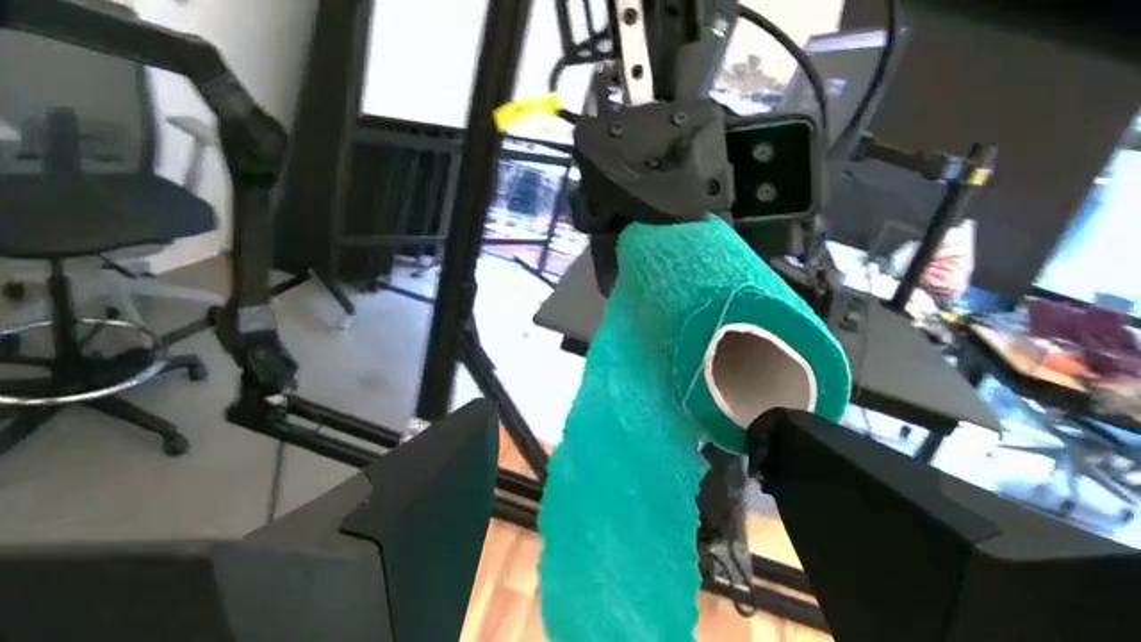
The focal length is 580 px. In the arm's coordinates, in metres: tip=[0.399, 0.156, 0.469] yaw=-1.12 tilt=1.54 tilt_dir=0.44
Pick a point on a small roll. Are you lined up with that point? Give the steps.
Small roll: at (714, 304)
Going straight down, the gripper lands at: (595, 535)
Gap right in the image ≈ 0.011 m
Gap up in the image ≈ 0.014 m
Image right, in the arm's axes = (cos(yaw), sin(yaw)) = (cos(-1.12), sin(-1.12)) = (0.436, -0.900)
Image up, in the arm's axes = (-sin(yaw), cos(yaw)) = (0.900, 0.436)
Move = gap right * image right + gap up * image up = 0.011 * (0.436, -0.900) + 0.014 * (0.900, 0.436) = (0.017, -0.004) m
New position = tip + move = (0.399, 0.156) + (0.017, -0.004) = (0.416, 0.152) m
Length of the move = sqrt(0.017^2 + (-0.004)^2) = 0.017 m
Lined up (within 0.02 m)? 0.017 < 0.02, so yes
